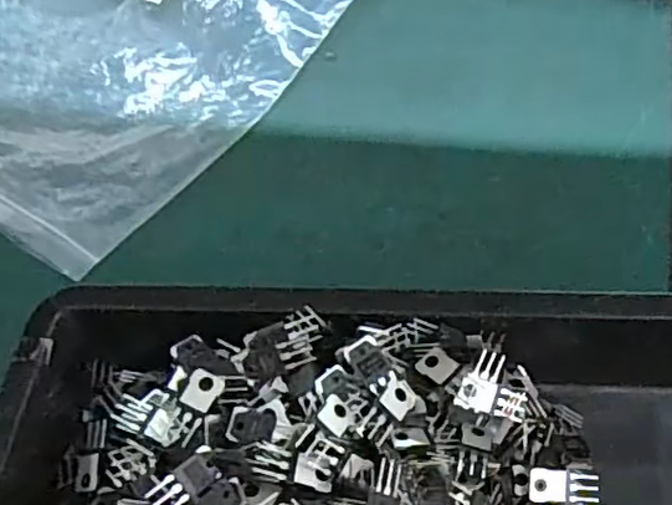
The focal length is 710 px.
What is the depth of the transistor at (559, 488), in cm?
34.7
